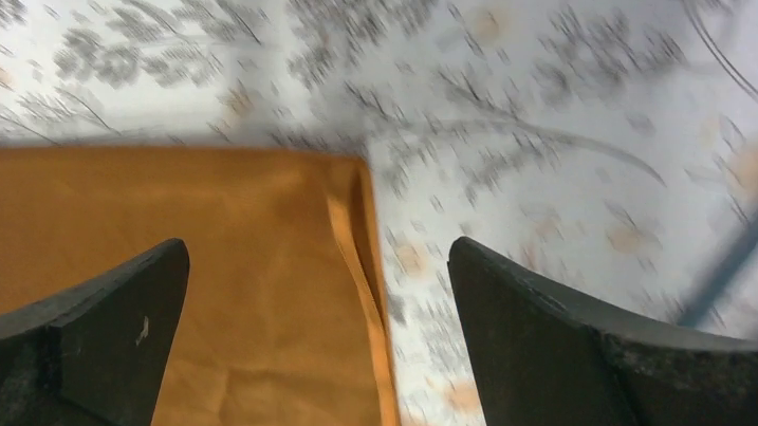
gripper tip distance to the fabric at column 0, row 225 (cm): 23.2
